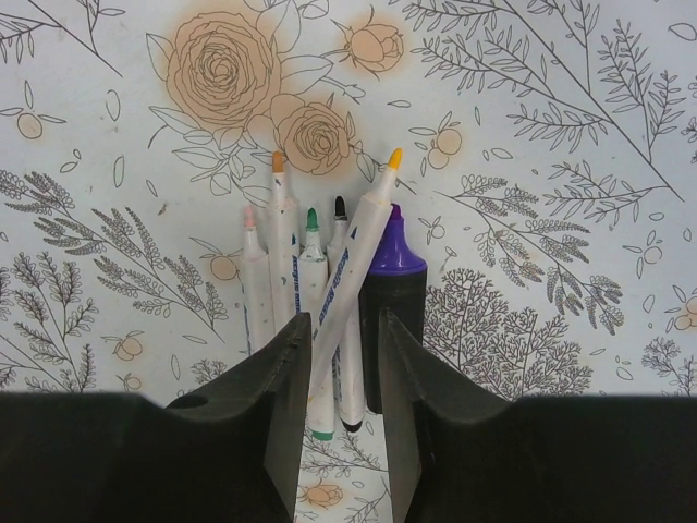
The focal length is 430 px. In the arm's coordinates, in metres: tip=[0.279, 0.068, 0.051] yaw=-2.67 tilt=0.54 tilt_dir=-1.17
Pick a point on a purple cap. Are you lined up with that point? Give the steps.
Purple cap: at (395, 260)
Going straight down, the gripper lands at: (343, 301)
Gap right in the picture ≈ 0.021 m
Gap up in the picture ≈ 0.014 m
Picture right, in the arm's axes = (cos(yaw), sin(yaw)) = (cos(-2.67), sin(-2.67)) = (-0.891, -0.454)
Picture up, in the arm's axes = (-sin(yaw), cos(yaw)) = (0.454, -0.891)
Move = gap right · picture right + gap up · picture up = 0.021 · (-0.891, -0.454) + 0.014 · (0.454, -0.891) = (-0.012, -0.022) m
Target = tip + move = (0.279, 0.068) + (-0.012, -0.022) = (0.267, 0.046) m
Length of the move = √((-0.012)² + (-0.022)²) = 0.025 m
Lined up (within 0.02 m)? 0.025 ≥ 0.02, so no
